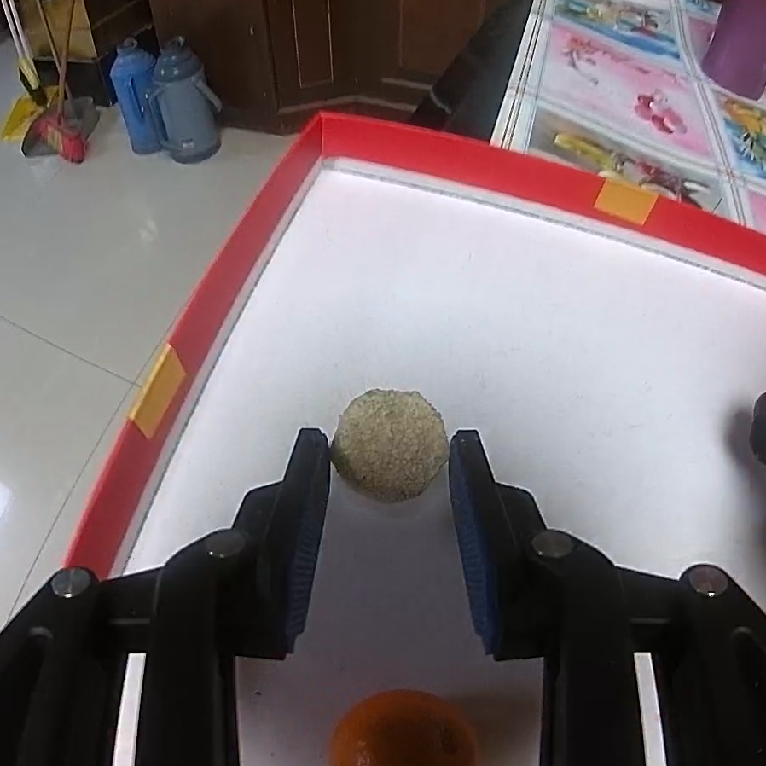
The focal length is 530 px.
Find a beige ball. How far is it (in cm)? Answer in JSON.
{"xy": [387, 444], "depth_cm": 11.7}
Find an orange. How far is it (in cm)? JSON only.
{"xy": [403, 753], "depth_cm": 8.1}
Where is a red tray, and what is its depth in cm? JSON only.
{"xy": [717, 229], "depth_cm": 19.6}
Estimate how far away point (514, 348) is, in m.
0.18
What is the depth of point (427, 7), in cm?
122.0
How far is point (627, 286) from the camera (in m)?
0.20
